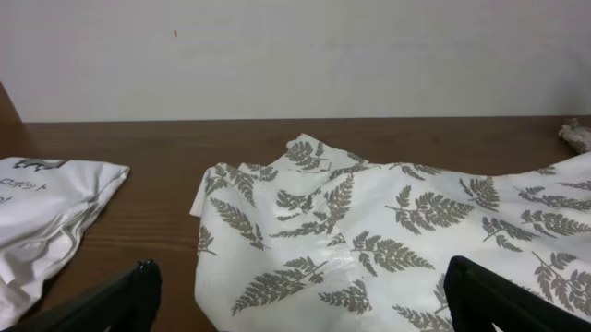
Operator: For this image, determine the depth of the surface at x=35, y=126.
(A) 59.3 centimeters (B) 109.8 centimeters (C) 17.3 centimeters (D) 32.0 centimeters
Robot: (A)
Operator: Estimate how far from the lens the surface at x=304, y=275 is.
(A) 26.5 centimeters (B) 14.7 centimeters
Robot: (A)
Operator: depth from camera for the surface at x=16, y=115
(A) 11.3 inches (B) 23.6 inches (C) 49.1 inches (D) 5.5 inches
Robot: (B)
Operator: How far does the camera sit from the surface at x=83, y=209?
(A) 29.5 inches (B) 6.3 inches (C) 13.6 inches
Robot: (C)
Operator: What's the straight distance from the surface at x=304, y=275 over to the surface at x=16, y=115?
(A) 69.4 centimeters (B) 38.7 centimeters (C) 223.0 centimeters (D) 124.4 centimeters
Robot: (A)
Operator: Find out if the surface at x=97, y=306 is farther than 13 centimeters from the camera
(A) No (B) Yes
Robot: (A)
